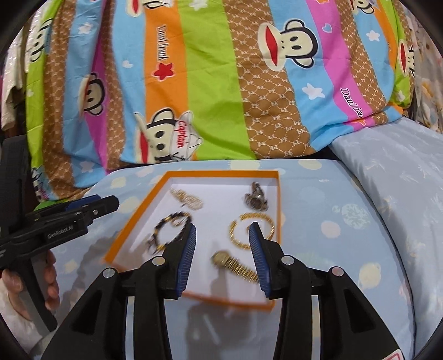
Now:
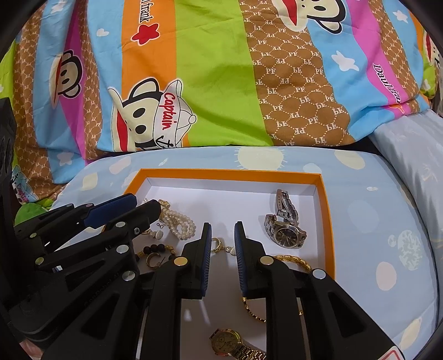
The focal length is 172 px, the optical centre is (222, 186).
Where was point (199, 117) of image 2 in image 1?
[204, 140]
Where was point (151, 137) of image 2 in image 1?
[168, 153]
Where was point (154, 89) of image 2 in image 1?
[171, 117]
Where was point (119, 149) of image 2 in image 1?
[141, 161]
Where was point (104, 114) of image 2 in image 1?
[127, 133]
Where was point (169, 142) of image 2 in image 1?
[182, 157]
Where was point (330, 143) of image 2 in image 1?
[295, 154]
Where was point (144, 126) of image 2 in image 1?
[163, 145]
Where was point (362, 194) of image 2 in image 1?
[313, 183]
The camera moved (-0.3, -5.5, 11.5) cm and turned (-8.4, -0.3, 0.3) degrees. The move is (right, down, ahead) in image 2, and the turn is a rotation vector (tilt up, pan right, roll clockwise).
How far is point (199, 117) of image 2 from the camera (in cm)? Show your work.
In image 1: (204, 140)
Lens distortion: small
Corrected for the turn = (204, 140) rotated by (8.4, 0.3, -0.3) degrees = (204, 112)
Parallax in x = 204 - 199 = 5 px, too small to triangulate
Depth by eye ≈ 30.6 cm
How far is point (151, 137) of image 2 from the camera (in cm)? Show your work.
In image 1: (168, 153)
Lens distortion: too large to triangulate
Depth by eye ≈ 30.4 cm
